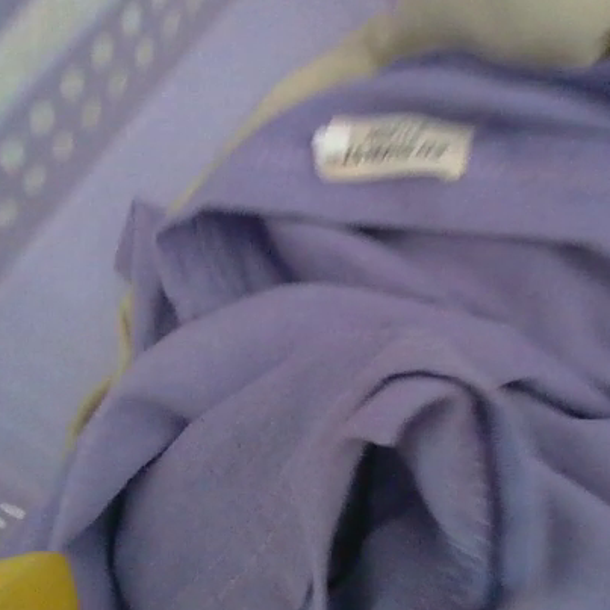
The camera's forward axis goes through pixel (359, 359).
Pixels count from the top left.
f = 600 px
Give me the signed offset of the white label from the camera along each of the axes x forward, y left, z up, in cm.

(16.6, -0.9, 6.0)

